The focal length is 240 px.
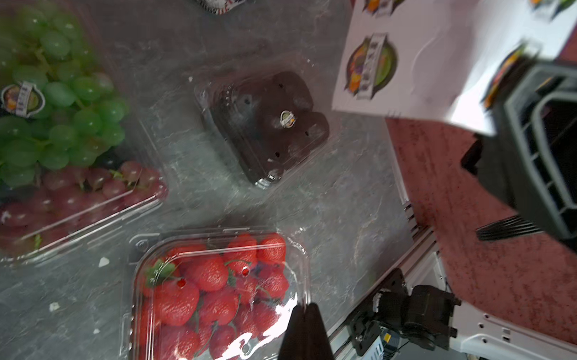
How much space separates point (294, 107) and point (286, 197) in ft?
0.46

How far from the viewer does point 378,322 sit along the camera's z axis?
452mm

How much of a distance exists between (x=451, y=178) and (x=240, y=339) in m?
0.62

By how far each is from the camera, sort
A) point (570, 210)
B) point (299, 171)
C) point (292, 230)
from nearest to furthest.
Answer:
point (570, 210) → point (292, 230) → point (299, 171)

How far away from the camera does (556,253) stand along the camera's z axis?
1.577ft

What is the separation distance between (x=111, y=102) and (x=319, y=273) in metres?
0.37

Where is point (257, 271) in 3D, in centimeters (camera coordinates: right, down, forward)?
(-3.6, 10.5, 29.5)

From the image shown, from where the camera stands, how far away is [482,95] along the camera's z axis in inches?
2.84

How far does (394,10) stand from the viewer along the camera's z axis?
0.274 feet

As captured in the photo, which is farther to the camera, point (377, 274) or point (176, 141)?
point (377, 274)

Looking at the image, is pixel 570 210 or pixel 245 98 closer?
pixel 570 210

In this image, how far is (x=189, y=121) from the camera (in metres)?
0.34

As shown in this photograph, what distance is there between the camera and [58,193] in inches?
8.54

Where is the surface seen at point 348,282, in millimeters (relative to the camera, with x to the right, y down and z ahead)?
(118, 188, 462)

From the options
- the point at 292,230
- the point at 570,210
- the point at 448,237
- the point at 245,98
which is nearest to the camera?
the point at 570,210

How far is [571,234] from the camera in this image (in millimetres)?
93

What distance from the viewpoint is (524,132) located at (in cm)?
7.7

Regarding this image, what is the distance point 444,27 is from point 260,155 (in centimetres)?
24.2

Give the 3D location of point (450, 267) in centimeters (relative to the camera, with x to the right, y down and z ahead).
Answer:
(47.5, 23.8, 66.7)

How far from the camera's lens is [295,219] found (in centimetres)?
41.7

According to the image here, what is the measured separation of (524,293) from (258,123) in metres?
0.73

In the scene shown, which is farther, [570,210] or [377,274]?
[377,274]
